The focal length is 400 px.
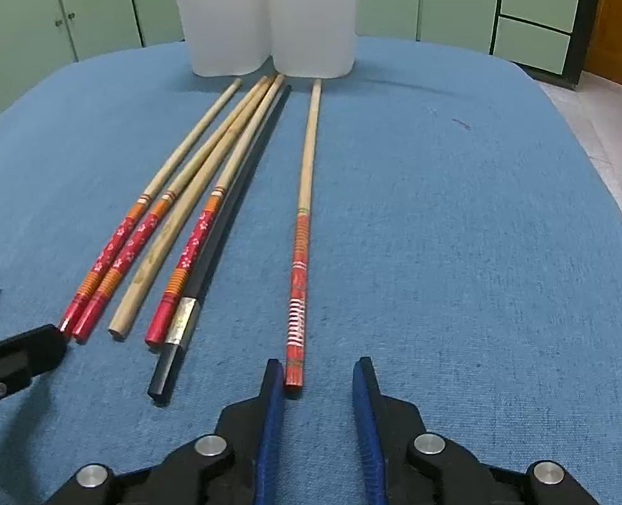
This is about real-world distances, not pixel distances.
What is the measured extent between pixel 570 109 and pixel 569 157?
1612 mm

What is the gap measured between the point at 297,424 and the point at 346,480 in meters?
0.023

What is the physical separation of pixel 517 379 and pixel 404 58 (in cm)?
30.5

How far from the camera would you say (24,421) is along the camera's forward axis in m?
0.111

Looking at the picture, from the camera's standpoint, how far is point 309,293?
0.487 ft

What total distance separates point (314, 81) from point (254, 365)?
0.236 metres

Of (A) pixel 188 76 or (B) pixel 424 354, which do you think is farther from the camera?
(A) pixel 188 76

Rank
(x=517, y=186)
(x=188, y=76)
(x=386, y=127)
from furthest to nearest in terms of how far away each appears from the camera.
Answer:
(x=188, y=76) > (x=386, y=127) > (x=517, y=186)

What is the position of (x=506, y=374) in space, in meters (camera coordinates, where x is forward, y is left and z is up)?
(0.120, -0.067, -0.041)

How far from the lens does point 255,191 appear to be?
7.62 inches

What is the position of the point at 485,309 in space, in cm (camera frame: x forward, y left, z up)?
(13.9, -6.6, -2.1)

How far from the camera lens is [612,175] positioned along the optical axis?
1049 mm

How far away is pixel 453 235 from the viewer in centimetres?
16.6

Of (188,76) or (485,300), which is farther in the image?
(188,76)

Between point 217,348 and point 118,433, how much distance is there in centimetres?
4.7

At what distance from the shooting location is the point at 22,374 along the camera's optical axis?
0.340 ft

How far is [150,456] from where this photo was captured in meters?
0.106

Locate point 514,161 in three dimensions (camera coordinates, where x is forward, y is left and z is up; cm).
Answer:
(20.7, -11.9, 5.5)

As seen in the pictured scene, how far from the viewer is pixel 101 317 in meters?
0.144

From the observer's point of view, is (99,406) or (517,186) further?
(517,186)

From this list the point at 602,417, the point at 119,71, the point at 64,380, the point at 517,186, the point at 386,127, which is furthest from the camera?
the point at 119,71

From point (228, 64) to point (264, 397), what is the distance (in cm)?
28.5

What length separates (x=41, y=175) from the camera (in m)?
0.228
